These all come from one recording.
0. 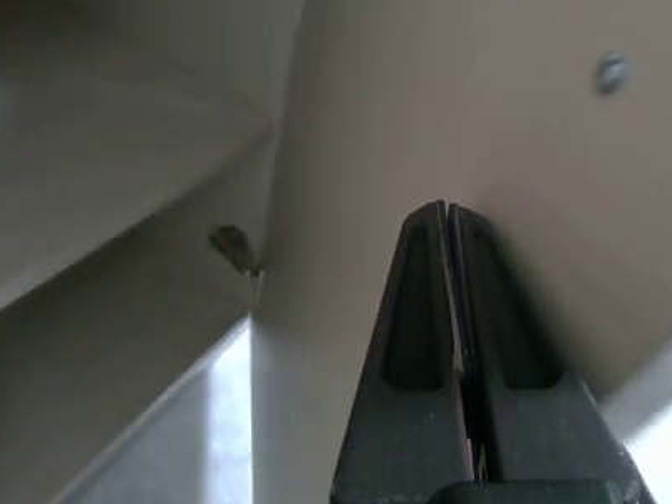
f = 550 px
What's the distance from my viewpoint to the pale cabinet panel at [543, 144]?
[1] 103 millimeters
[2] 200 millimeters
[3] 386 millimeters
[1] 103 millimeters
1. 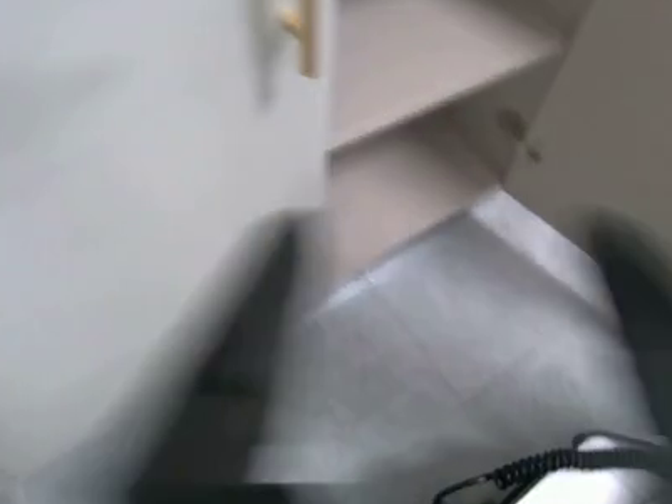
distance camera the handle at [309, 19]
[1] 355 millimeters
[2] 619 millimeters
[1] 355 millimeters
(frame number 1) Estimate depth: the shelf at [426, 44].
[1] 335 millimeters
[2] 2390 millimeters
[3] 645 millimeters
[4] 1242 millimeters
[3] 645 millimeters
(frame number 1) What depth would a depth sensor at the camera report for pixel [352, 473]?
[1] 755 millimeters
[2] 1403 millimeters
[1] 755 millimeters
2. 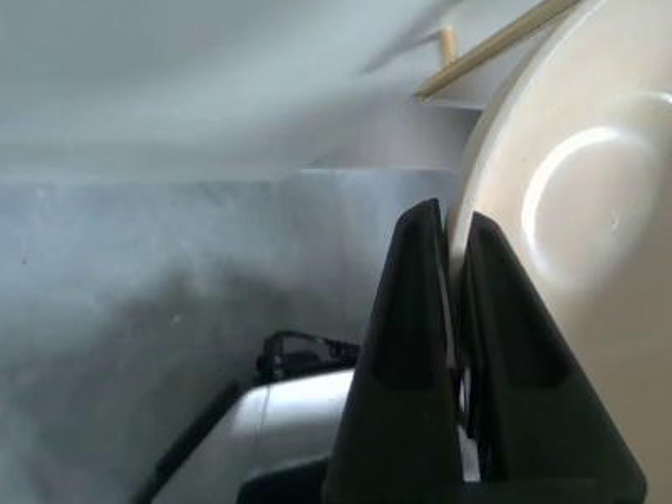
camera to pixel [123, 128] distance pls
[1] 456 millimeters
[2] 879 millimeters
[1] 456 millimeters
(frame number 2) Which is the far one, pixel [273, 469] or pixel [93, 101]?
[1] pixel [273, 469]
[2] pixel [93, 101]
[1] pixel [273, 469]
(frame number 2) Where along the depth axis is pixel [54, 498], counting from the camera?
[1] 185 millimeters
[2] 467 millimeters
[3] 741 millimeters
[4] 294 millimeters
[3] 741 millimeters
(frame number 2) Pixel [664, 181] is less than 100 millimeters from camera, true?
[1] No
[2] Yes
[1] No
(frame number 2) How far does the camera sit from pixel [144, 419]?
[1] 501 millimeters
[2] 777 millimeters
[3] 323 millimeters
[2] 777 millimeters
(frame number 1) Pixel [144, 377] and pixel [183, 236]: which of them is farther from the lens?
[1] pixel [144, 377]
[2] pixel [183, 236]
[1] pixel [144, 377]
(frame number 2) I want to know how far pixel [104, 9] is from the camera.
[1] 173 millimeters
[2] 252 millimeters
[2] 252 millimeters
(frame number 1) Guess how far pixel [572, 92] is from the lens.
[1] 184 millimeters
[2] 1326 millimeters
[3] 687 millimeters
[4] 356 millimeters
[3] 687 millimeters
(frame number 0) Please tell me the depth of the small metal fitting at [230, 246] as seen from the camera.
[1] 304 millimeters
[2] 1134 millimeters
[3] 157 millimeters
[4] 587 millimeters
[4] 587 millimeters
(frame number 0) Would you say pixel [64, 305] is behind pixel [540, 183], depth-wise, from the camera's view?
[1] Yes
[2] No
[1] Yes
